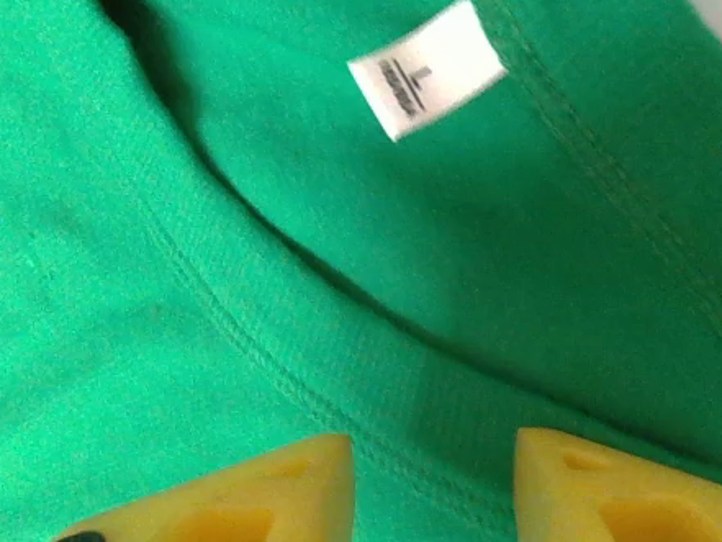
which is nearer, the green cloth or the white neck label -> The white neck label.
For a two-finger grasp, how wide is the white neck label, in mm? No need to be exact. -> 14 mm.
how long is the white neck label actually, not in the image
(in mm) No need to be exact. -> 22 mm.
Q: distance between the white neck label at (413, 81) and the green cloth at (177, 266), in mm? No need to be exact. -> 59 mm.
